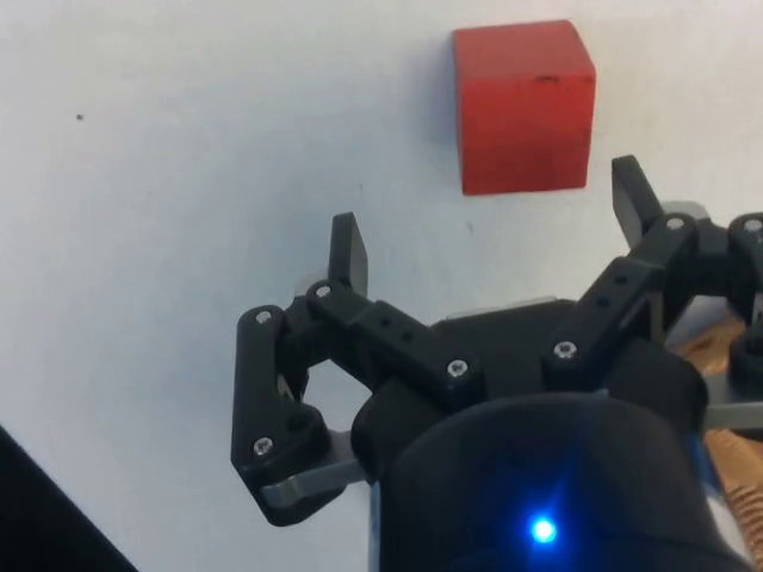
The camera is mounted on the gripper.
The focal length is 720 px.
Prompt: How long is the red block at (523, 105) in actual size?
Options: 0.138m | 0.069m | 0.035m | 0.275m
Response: 0.069m

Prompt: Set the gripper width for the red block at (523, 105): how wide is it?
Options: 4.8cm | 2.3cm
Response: 4.8cm

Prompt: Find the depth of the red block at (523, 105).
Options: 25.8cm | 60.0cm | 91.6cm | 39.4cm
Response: 25.8cm

